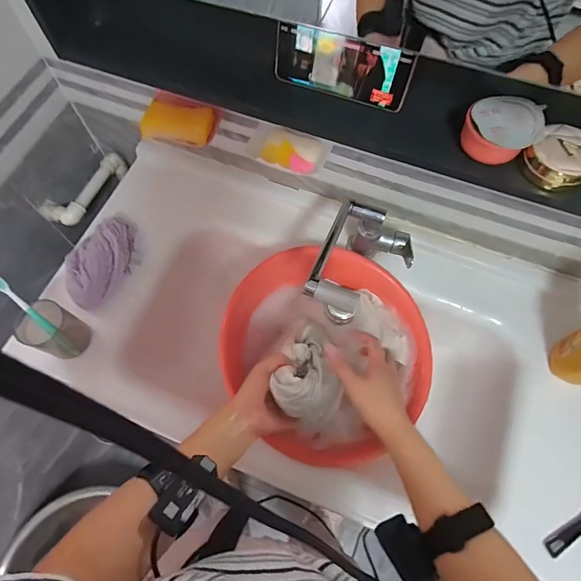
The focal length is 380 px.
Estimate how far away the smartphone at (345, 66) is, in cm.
46.9
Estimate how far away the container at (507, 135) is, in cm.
44.4
